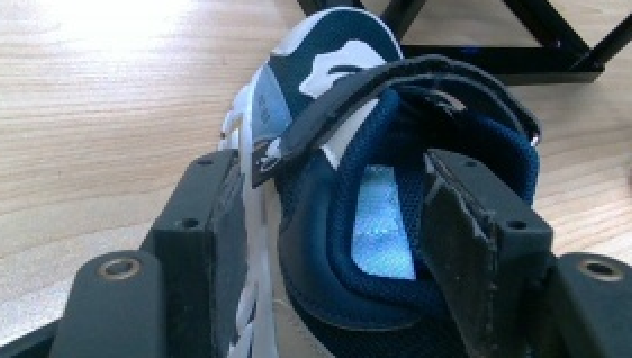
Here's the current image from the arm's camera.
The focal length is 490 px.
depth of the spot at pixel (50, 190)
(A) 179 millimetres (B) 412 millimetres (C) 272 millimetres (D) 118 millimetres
A
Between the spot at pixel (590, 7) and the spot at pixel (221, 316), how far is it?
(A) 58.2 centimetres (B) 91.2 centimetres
A
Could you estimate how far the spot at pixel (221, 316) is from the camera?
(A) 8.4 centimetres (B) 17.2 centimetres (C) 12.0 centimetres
A
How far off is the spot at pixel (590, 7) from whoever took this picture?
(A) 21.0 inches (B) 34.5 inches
A
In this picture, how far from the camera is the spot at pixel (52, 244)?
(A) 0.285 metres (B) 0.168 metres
B
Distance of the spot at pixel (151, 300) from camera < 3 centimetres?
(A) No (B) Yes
A
